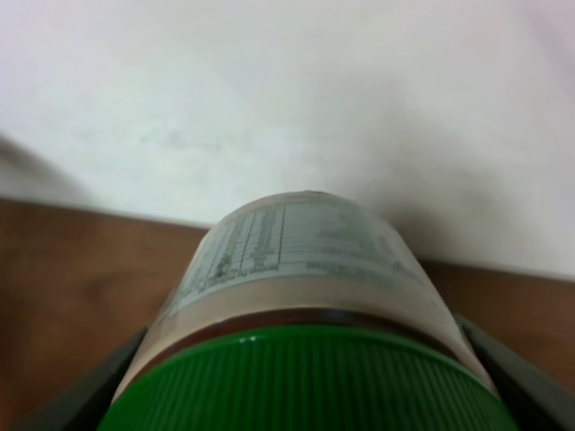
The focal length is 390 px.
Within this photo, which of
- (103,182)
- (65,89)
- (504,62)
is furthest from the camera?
(103,182)

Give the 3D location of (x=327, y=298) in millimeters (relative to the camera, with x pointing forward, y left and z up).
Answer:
(61, -6, -13)

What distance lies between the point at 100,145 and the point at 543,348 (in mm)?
482

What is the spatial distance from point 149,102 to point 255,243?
297 millimetres

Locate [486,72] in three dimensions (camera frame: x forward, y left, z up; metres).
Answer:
(0.245, -0.128, 0.092)

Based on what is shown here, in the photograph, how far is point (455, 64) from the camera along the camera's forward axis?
0.805ft

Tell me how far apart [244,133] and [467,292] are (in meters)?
0.281

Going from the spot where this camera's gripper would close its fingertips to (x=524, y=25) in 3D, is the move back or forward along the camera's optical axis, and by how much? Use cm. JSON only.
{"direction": "forward", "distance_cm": 12.2}

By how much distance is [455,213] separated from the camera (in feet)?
1.196

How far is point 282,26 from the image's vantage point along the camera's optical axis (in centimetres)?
25.3

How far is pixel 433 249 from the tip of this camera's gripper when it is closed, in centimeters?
36.3

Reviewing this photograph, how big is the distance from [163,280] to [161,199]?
3.75 inches

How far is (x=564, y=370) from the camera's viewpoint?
13.92 inches

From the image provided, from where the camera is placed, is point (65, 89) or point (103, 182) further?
point (103, 182)

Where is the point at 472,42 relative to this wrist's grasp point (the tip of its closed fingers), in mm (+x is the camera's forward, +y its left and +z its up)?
(136, -111, 139)

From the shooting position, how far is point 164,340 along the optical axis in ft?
0.210

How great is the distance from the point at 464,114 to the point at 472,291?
0.212 metres

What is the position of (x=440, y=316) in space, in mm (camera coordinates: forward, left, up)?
(70, -28, -18)

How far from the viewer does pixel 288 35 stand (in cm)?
25.6

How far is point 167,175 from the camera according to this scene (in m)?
0.419

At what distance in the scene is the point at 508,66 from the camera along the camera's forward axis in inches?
9.41

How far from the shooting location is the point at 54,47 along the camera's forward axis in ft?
1.013

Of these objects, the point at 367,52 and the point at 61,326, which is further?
the point at 61,326

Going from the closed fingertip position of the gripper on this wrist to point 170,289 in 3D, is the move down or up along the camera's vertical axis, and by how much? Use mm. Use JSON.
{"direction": "down", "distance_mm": 48}

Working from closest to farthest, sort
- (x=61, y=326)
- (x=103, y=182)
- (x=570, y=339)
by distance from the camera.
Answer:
(x=570, y=339), (x=61, y=326), (x=103, y=182)

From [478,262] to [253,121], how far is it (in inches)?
11.34
